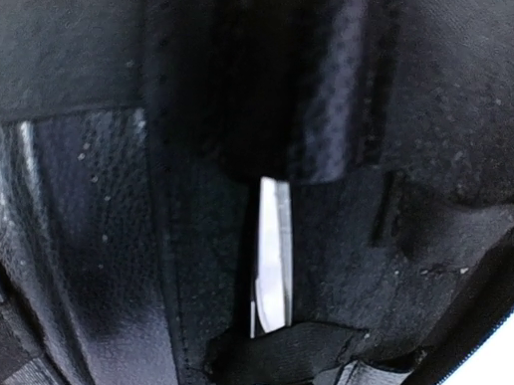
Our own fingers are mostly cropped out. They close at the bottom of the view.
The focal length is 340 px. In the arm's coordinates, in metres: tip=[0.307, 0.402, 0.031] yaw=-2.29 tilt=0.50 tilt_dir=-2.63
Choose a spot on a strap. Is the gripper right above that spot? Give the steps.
Strap: pixel (27, 56)
Going straight down, the gripper lands at: (266, 379)
Offset right in the picture: about -0.031 m
Offset up in the picture: about 0.094 m
Picture right, in the arm's axes = (cos(yaw), sin(yaw)) = (cos(-2.29), sin(-2.29)) = (-0.659, -0.752)
Picture up, in the arm's axes = (-sin(yaw), cos(yaw)) = (0.752, -0.659)
Move = offset right * picture right + offset up * picture up = -0.031 * (-0.659, -0.752) + 0.094 * (0.752, -0.659) = (0.091, -0.039) m
New position = tip + move = (0.307, 0.402) + (0.091, -0.039) = (0.398, 0.363) m
Length of the move = sqrt(0.091^2 + (-0.039)^2) = 0.099 m
Lined up (within 0.02 m)? 0.099 >= 0.02, so no
